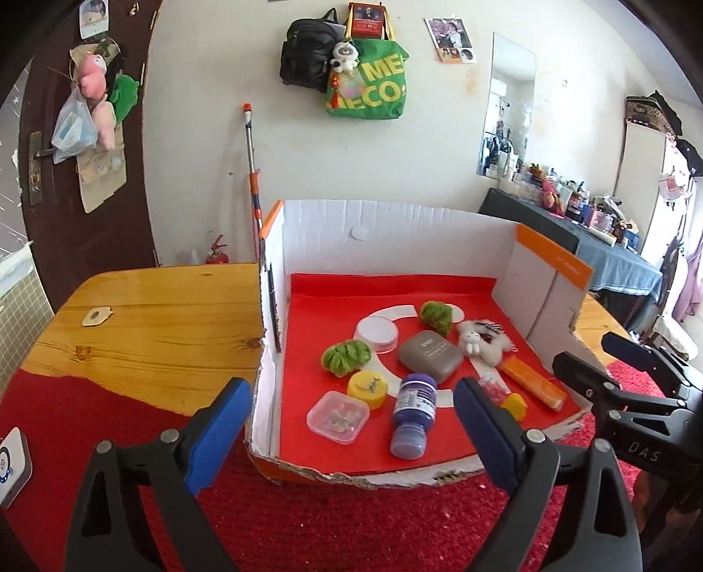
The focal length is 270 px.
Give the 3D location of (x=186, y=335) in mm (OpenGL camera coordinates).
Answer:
(-168, -31, -235)

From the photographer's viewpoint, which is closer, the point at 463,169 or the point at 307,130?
the point at 307,130

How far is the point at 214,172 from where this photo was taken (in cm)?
105.7

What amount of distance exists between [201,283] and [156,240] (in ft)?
4.387

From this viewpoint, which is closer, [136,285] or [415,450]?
[415,450]

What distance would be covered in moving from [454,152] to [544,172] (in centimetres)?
58.8

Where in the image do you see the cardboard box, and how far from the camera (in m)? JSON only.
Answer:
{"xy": [396, 233], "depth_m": 0.274}

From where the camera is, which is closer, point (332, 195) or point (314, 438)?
point (314, 438)

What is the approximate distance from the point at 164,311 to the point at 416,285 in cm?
30.0

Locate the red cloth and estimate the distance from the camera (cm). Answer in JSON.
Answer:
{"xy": [308, 519], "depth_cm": 11.7}

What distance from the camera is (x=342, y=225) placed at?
26.1 centimetres

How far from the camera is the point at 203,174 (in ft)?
3.458

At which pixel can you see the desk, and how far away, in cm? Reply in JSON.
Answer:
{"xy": [145, 317], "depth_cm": 24.7}

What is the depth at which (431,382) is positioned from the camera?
17.6 cm

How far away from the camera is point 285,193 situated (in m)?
1.167

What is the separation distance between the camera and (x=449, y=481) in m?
0.108

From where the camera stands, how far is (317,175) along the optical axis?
1.133 metres

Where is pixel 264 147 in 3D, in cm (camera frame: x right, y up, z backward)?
(-39.7, 71.4, -102.4)

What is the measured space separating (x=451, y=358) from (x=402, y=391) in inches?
2.49

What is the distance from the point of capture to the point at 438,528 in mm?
114
